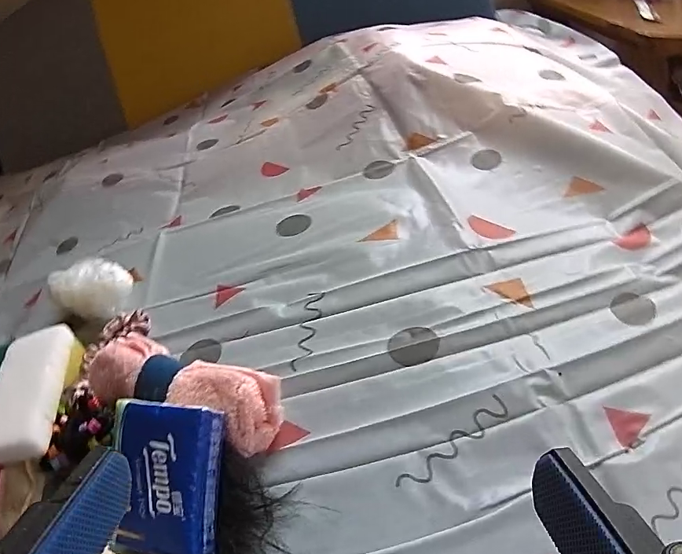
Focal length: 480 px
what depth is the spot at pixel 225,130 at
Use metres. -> 0.635
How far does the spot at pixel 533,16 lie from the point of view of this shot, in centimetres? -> 70.8
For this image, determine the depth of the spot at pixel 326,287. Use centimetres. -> 33.3
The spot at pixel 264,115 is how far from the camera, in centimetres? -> 62.1
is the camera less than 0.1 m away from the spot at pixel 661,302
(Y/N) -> N
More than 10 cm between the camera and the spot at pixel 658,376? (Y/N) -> Y
